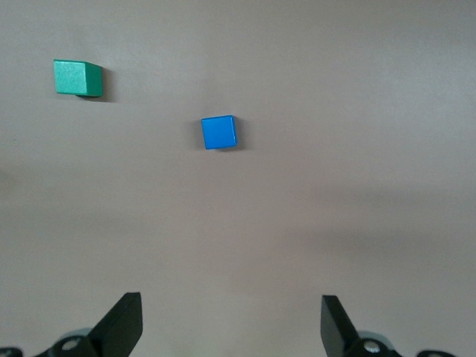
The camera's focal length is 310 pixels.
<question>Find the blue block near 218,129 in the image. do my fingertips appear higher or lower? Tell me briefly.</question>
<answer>In the image, the fingertips appear lower than the blue block near 218,129.</answer>
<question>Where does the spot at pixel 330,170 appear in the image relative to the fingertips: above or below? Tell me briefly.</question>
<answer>The spot at pixel 330,170 appears above the fingertips in the image.</answer>
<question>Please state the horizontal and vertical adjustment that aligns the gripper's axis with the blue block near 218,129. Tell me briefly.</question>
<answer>It needs 4.4 cm left and 11.8 cm up.</answer>
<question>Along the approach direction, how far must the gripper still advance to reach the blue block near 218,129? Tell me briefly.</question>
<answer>Still 34.0 cm.</answer>
